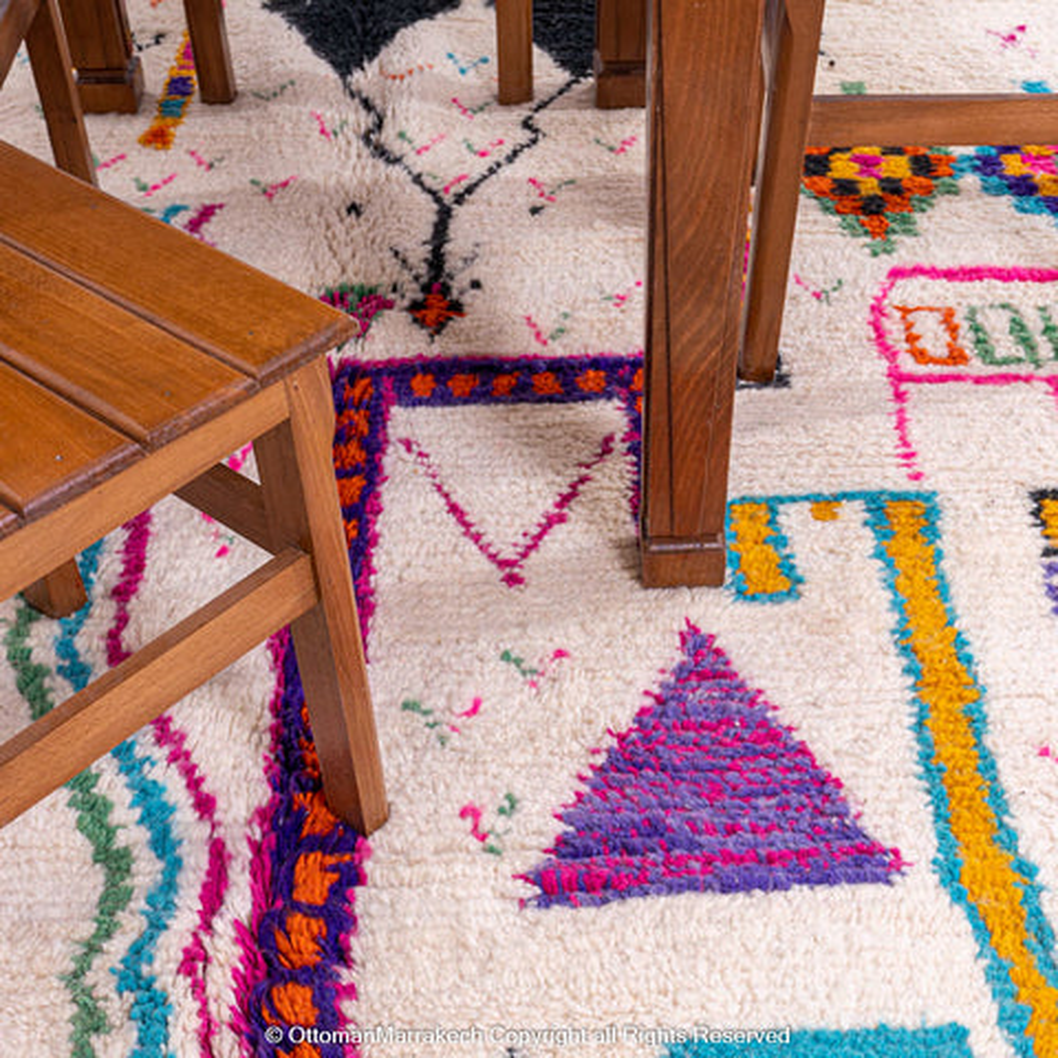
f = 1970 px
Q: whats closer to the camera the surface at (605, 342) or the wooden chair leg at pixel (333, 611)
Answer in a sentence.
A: The wooden chair leg at pixel (333, 611) is nearer.
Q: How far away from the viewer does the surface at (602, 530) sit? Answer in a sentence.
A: I'd estimate 208 centimetres.
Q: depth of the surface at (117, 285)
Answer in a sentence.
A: It's roughly 151 centimetres from the lens.
